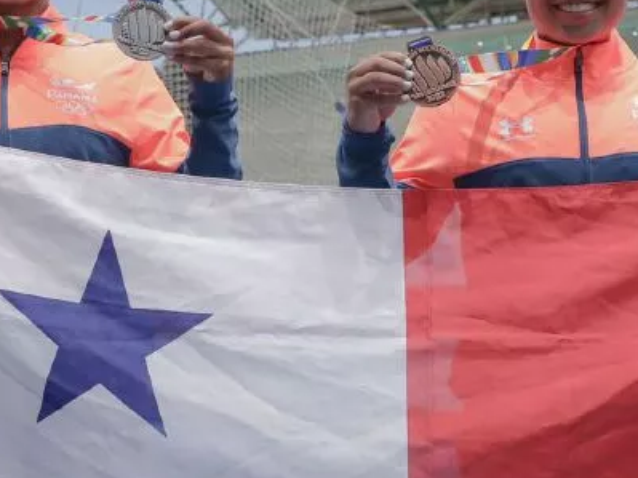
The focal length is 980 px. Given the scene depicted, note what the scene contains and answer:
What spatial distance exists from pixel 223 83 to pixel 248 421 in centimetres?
60

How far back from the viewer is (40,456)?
162 cm

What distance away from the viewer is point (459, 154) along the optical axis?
1.84 meters

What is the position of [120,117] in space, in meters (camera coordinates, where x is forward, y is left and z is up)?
(1.92, 0.39, 0.24)

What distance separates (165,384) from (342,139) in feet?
1.79

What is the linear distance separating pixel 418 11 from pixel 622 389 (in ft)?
56.8

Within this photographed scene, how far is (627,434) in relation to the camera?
163cm

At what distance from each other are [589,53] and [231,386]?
0.93 metres

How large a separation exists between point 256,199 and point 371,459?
492 mm

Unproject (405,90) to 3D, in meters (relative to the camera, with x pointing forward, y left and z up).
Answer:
(1.65, -0.15, 0.25)

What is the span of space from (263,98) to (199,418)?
9.15 metres

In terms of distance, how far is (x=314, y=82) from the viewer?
33.2 ft

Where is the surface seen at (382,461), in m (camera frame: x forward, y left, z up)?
(1.64, -0.11, -0.37)

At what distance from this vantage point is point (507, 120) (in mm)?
1839

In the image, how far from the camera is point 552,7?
1830 mm

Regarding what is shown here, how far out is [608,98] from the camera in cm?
184

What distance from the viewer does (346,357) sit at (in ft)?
5.53

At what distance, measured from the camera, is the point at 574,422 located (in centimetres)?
163
